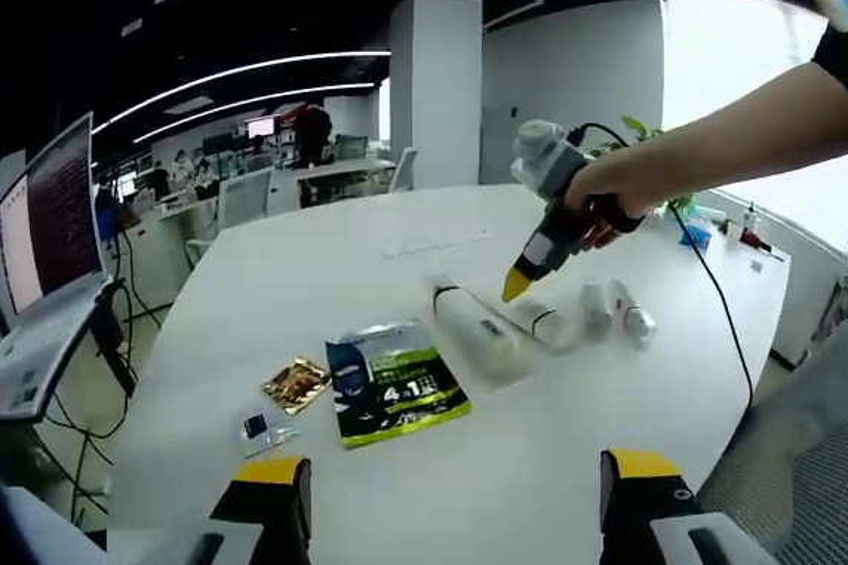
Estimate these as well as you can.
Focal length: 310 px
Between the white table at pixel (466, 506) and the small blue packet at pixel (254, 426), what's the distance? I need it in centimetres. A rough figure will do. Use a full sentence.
The white table at pixel (466, 506) and the small blue packet at pixel (254, 426) sit about 21 centimetres from each other.

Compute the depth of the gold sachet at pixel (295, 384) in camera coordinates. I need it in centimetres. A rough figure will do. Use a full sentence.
From the viewpoint of this photo, the gold sachet at pixel (295, 384) is 29 centimetres away.

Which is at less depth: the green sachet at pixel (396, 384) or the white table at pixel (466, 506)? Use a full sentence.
Depth-wise, of the green sachet at pixel (396, 384) and the white table at pixel (466, 506), the nearer is the white table.

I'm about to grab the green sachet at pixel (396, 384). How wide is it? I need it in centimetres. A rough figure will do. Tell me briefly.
The green sachet at pixel (396, 384) measures 12 centimetres across.

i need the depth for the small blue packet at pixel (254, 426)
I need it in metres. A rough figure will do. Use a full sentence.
Measured from the camera, the small blue packet at pixel (254, 426) is 0.24 metres away.

